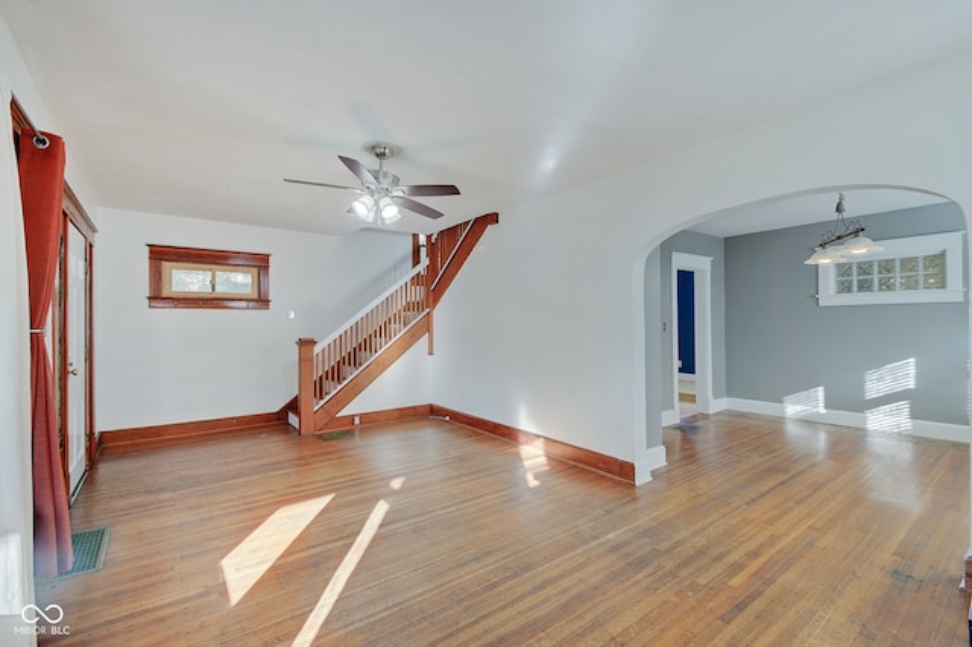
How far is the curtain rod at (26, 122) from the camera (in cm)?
218.8
